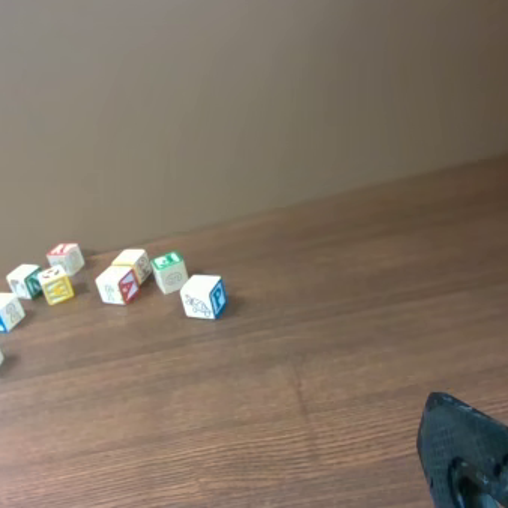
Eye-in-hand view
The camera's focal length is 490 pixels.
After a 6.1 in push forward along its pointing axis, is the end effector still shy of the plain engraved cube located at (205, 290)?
Yes.

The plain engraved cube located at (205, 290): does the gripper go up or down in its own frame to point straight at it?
down

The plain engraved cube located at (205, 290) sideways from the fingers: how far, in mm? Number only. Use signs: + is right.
+17

